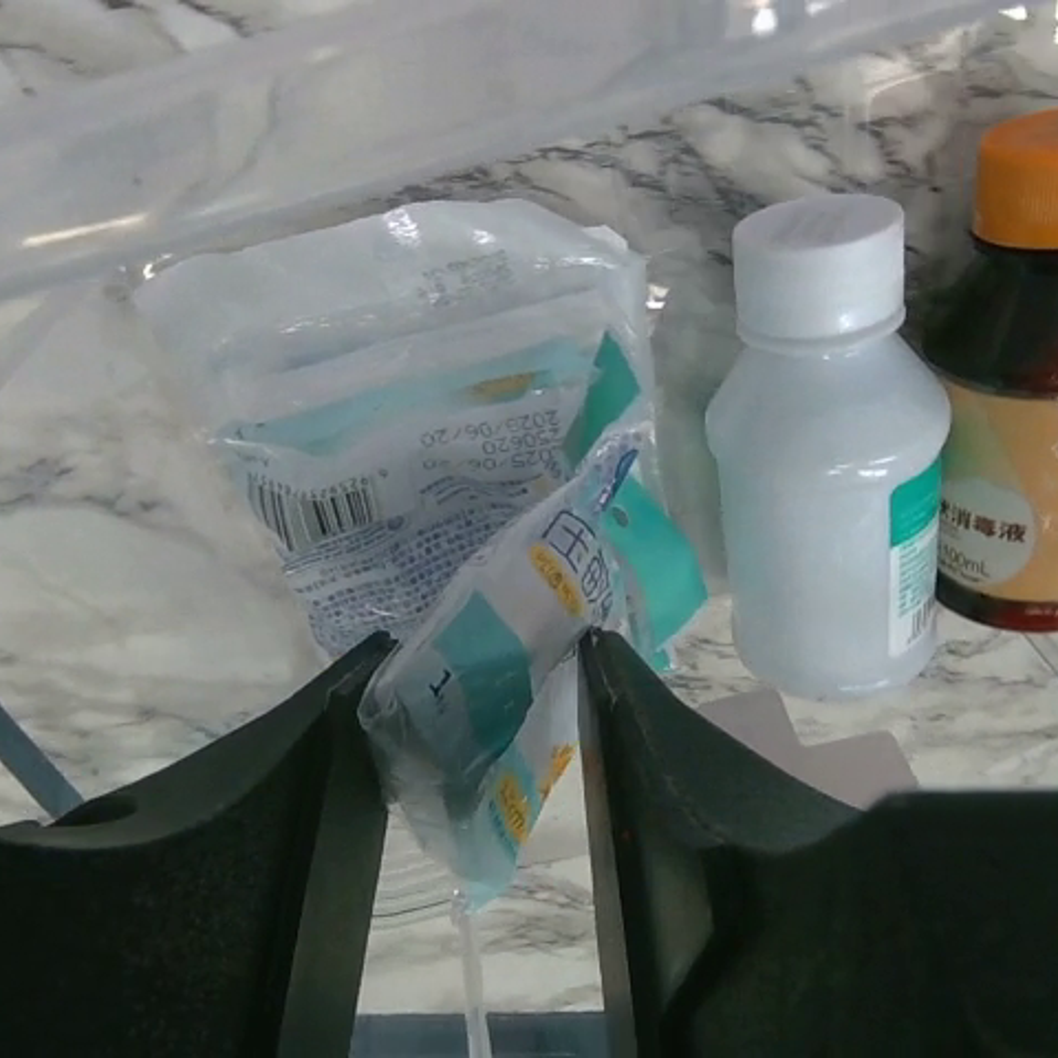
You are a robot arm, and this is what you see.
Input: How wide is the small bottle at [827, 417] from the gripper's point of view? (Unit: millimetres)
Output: About 41 mm across.
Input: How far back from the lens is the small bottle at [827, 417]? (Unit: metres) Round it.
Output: Its depth is about 0.15 m.
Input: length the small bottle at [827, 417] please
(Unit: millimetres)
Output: close to 101 mm
